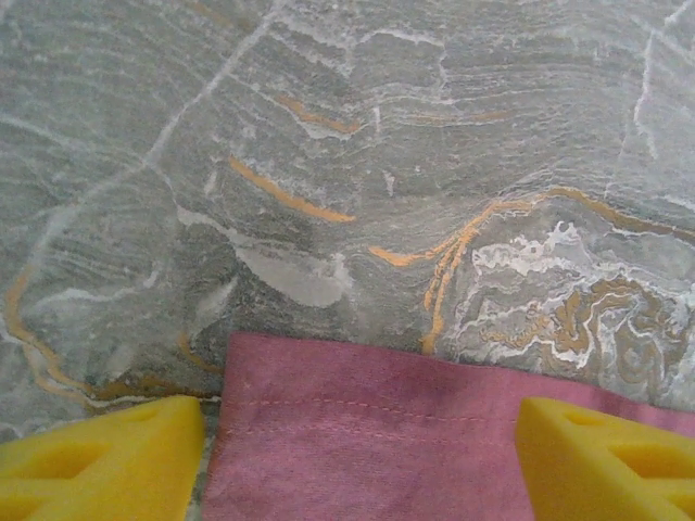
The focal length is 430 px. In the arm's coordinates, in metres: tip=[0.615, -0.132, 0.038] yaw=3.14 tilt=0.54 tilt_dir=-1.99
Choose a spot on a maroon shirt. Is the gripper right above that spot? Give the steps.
Maroon shirt: pixel (326, 418)
Spot straight below the gripper: (348, 407)
Error right in the picture ~ -0.005 m
Error up in the picture ~ -0.003 m
Picture right, in the arm's axes = (cos(yaw), sin(yaw)) = (cos(3.14), sin(3.14)) = (-1.000, 0.002)
Picture up, in the arm's axes = (-sin(yaw), cos(yaw)) = (-0.002, -1.000)
Move = error right * picture right + error up * picture up = -0.005 * (-1.000, 0.002) + (-0.003) * (-0.002, -1.000) = (0.005, 0.003) m
Target = tip + move = (0.615, -0.132) + (0.005, 0.003) = (0.620, -0.129) m
Distance to move = sqrt(0.005**2 + 0.003**2) = 0.006 m
Lined up (within 0.02 m)? 0.006 < 0.02, so yes
